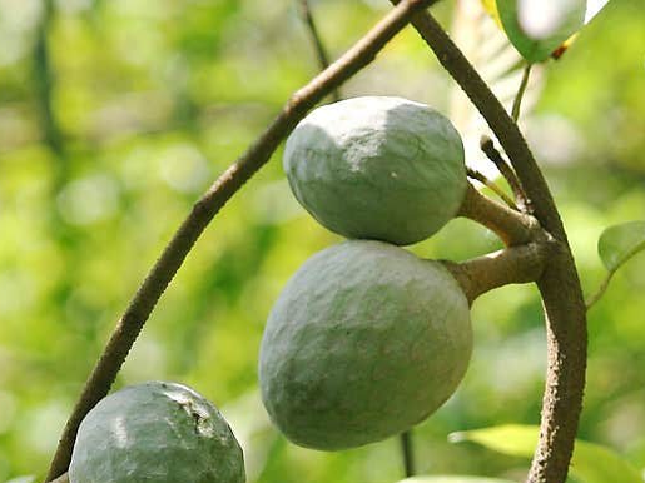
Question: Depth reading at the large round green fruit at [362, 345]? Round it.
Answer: 22 in

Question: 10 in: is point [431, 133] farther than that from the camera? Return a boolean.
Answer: true

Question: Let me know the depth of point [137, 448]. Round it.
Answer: 22 in

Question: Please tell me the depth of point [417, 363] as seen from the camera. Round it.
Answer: 22 in

